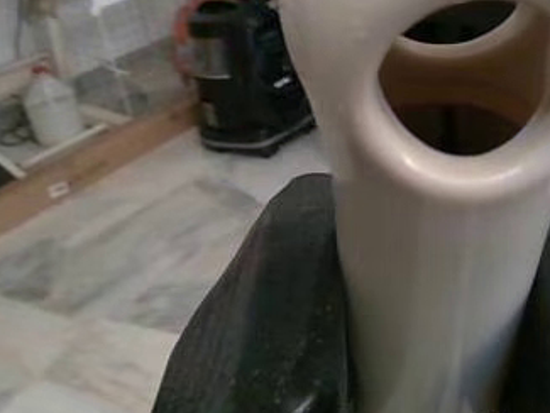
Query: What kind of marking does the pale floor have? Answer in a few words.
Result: Grey marble-like veining
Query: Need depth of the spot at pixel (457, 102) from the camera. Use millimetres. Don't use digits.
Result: sixty-four millimetres
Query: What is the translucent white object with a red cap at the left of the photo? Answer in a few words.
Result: A plastic jug
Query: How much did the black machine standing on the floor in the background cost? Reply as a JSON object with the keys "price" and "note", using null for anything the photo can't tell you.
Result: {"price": null, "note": "The photo doesn't show what the black machine cost."}
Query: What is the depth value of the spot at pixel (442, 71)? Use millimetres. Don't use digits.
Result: sixty-four millimetres
